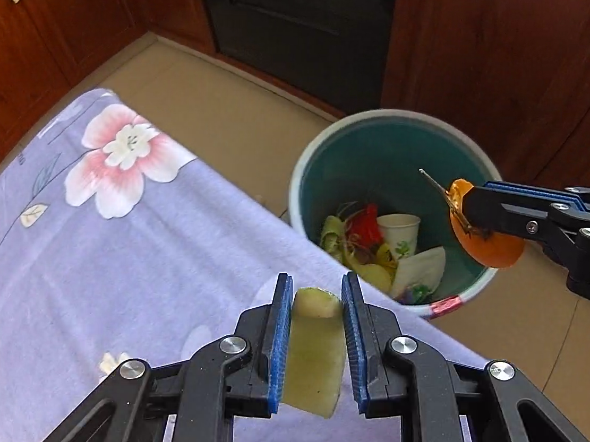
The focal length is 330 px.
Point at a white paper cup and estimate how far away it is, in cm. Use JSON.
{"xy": [399, 228], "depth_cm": 46.9}
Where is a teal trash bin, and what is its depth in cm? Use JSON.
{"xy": [369, 156], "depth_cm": 41.7}
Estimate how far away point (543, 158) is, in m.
0.49
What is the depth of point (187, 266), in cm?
23.1
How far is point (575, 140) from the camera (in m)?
0.41
